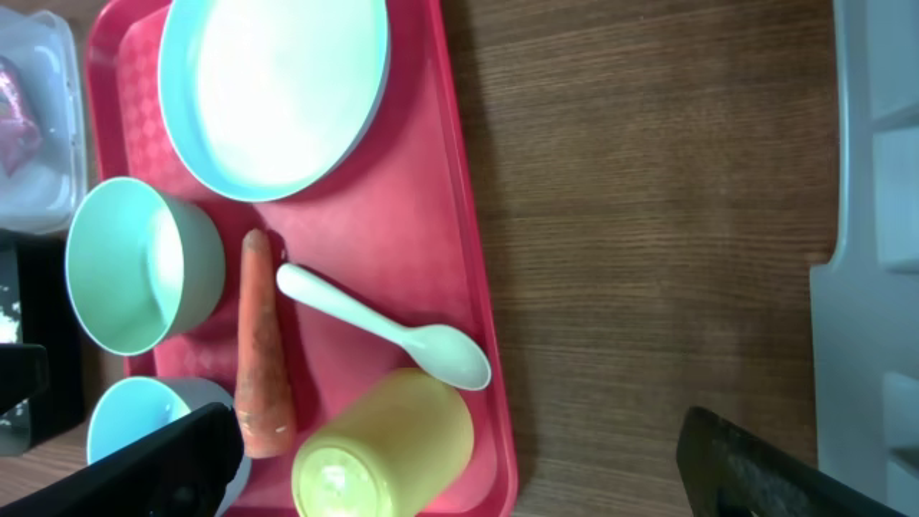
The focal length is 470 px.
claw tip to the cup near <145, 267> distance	35.8 cm
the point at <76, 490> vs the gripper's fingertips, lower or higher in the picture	lower
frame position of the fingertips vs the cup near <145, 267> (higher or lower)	lower
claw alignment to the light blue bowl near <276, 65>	12.3 cm to the left / 5.9 cm up
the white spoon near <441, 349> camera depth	26.3 cm
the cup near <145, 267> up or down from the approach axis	down
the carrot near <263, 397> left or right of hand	left
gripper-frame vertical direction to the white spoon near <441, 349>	down
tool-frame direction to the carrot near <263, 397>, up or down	down
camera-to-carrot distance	28.8 cm
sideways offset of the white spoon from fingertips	0.8 cm to the left
